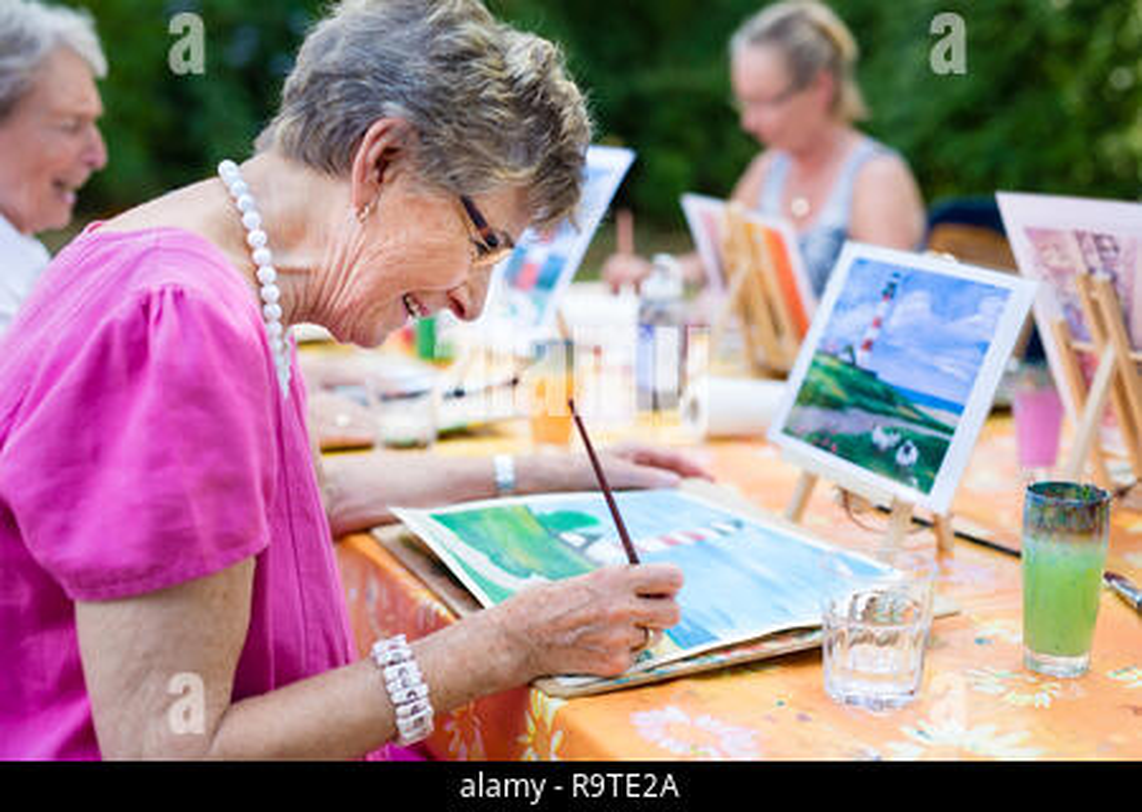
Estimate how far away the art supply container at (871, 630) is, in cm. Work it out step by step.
Endpoints: (898, 569), (898, 707)
True size ~ 12.6 cm
Apparent size = 707 - 569 = 138 px
Focal length ~ 1230 px
Depth = focal length * true size / apparent size = 1230 * 12.6 / 138 = 112.3 cm
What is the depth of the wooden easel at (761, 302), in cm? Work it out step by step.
Endpoints: (729, 205), (777, 378)
True size ~ 38.5 cm
Apparent size = sqrt((777 - 729)**2 + (378 - 205)**2) = 180 px
Depth = focal length * true size / apparent size = 1230 * 38.5 / 180 = 263.1 cm
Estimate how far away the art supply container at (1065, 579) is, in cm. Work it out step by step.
Endpoints: (1068, 480), (1059, 677)
True size ~ 19.1 cm
Apparent size = sqrt((1068 - 1059)**2 + (677 - 480)**2) = 197 px
Depth = focal length * true size / apparent size = 1230 * 19.1 / 197 = 119.3 cm
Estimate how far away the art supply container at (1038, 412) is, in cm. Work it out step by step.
Endpoints: (1038, 364), (1038, 473)
True size ~ 17.1 cm
Apparent size = 473 - 364 = 109 px
Depth = focal length * true size / apparent size = 1230 * 17.1 / 109 = 193.0 cm
